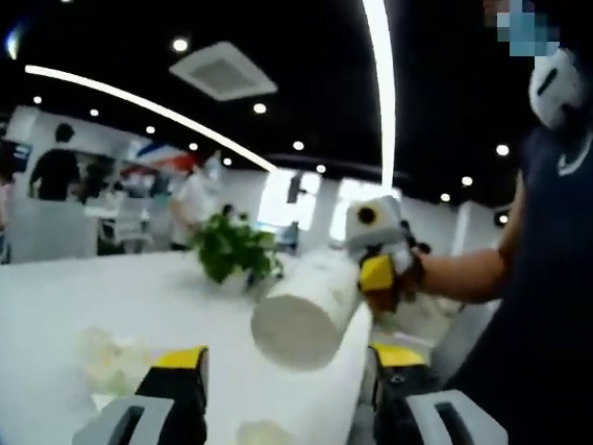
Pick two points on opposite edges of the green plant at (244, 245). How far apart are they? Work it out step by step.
Physical size ≈ 30.0 cm
Opposite edges: (199, 259), (273, 237)
Size in the image = √((273 - 199)² + (259 - 237)²) = 77 px
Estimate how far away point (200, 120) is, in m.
3.99
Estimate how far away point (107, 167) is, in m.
3.47
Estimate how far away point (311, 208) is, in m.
5.89
